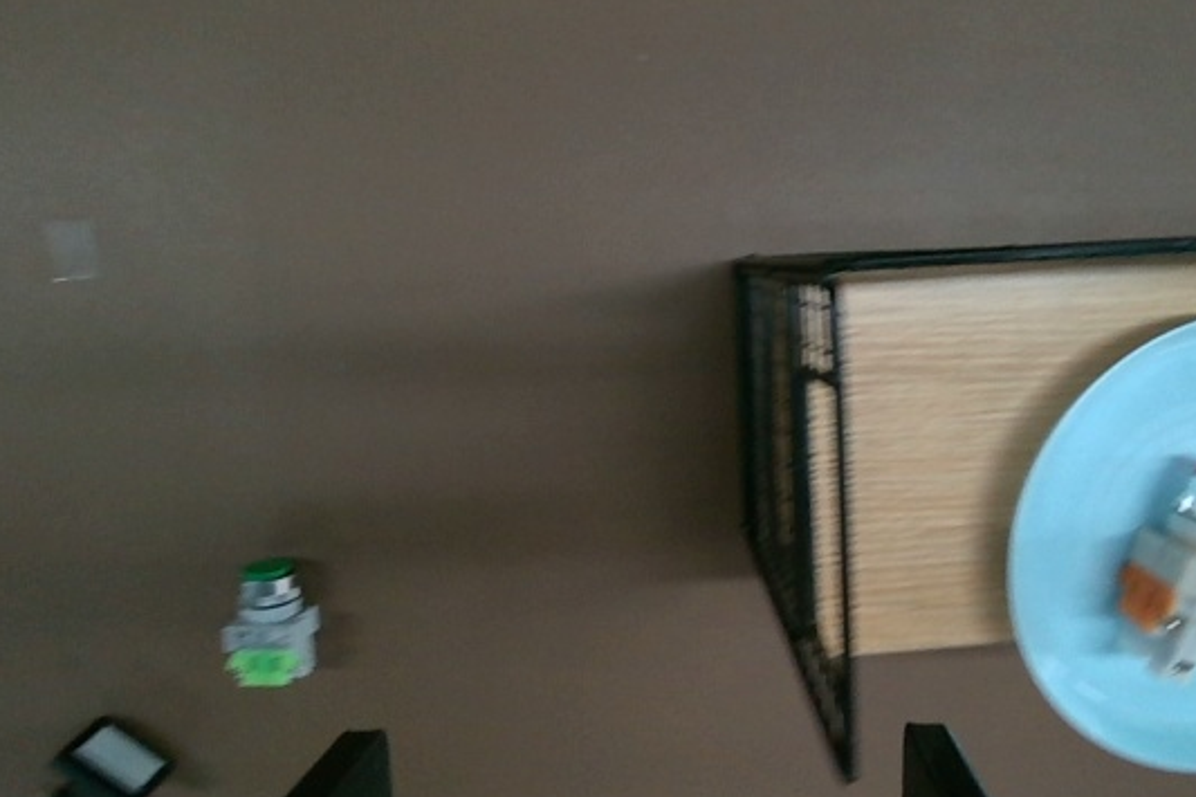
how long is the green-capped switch 7.0 cm.
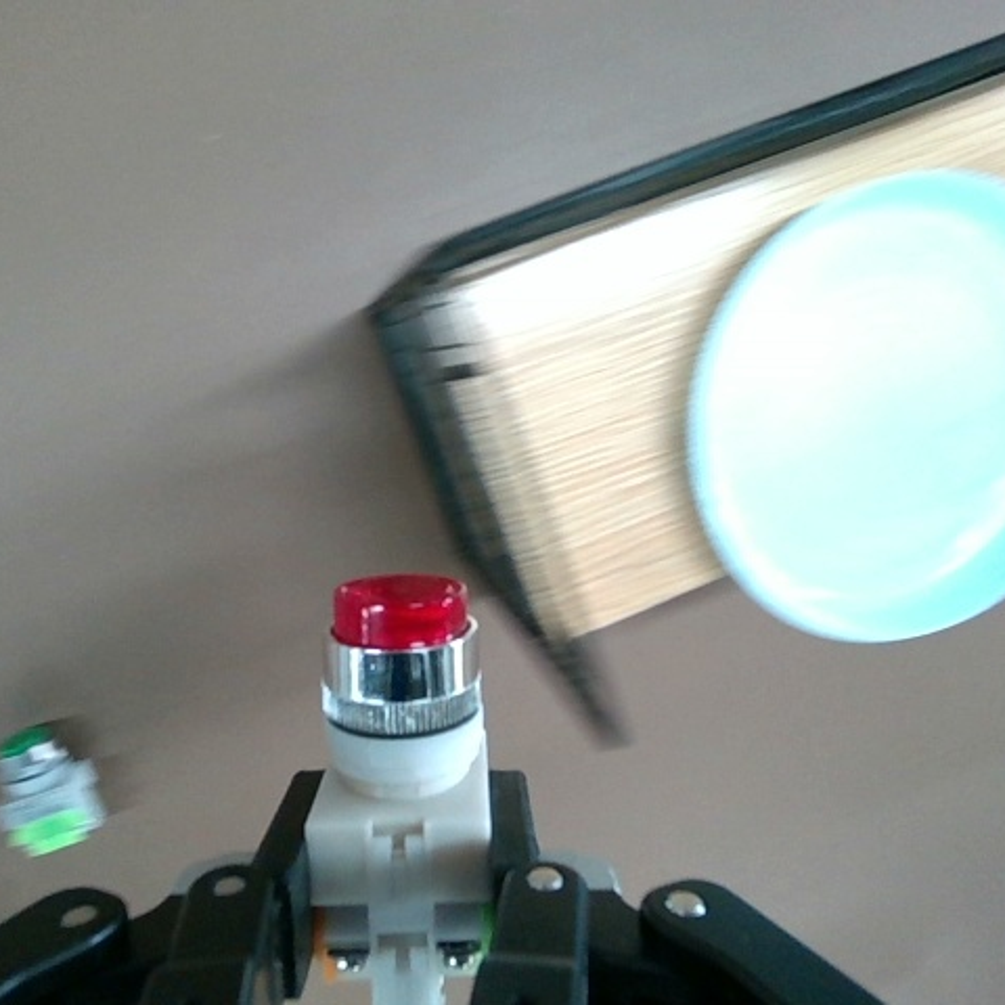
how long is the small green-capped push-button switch 6.8 cm.
